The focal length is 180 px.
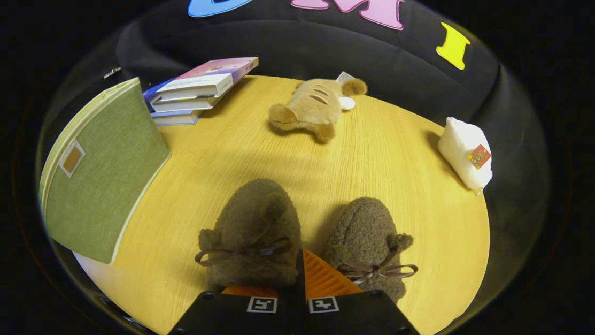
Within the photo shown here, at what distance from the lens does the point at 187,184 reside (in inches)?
9.26

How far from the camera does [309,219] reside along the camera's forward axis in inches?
8.54

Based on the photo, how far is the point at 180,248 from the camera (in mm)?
170

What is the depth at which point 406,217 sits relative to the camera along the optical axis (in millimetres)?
219

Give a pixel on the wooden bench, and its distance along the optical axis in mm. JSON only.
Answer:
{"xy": [247, 147], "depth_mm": 291}

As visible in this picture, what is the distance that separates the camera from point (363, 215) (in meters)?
0.164

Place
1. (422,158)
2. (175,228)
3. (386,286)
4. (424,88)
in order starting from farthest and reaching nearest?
(424,88)
(422,158)
(175,228)
(386,286)

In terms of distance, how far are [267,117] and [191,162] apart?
7.14 inches

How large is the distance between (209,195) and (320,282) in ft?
0.670

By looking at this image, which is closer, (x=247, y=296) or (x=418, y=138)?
(x=247, y=296)

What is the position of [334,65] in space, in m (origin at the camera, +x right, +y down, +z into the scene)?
(0.118, -0.381, 0.465)

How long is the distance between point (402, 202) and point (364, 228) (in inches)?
5.05

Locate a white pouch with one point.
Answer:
[465, 152]

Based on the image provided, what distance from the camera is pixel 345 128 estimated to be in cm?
33.7

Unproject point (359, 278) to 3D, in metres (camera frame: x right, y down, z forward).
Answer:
(0.055, 0.109, 0.117)

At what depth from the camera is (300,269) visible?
0.331ft

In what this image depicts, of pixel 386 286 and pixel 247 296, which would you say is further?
pixel 386 286

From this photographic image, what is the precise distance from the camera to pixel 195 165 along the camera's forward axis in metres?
0.260

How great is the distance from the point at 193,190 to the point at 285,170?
0.483 ft

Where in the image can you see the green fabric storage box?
[100, 169]

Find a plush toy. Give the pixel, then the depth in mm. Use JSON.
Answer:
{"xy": [314, 107], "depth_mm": 280}
